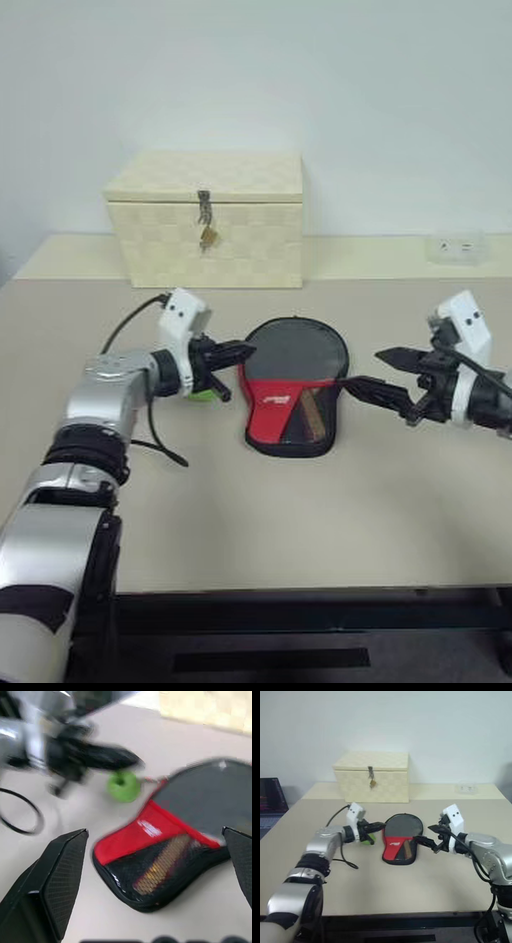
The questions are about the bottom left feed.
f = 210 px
The distance between the lens and point (181, 888) is 21.3 cm.
Point (228, 765) and point (16, 887) are 33.7 cm apart.
The distance between the camera and point (228, 765) comes out to 31.7 cm.
Point (16, 887) appears at a camera distance of 6.3 cm.
A string stretched from point (181, 888) to point (62, 738) would measure 22.3 cm.
Between point (164, 699) and point (62, 738), the one that comes first in depth is point (62, 738).
Looking at point (144, 842) and point (180, 700), the camera sits closer to point (144, 842).
